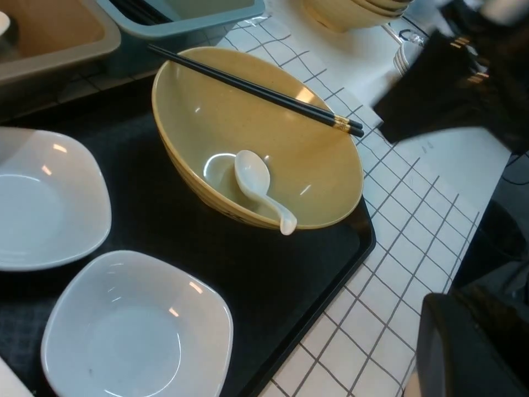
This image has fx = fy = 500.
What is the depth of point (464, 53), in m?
0.340
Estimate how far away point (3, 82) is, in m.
0.356
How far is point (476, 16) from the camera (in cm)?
33.5
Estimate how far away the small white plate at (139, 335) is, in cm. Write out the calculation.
True span ≈ 13.3 cm
Opposite edges: (47, 323), (232, 323)
Span in the image = 232 - 47 = 185 px
Depth = focal length × true span / span in the image = 500 × 13.3 / 185 = 35.9 cm
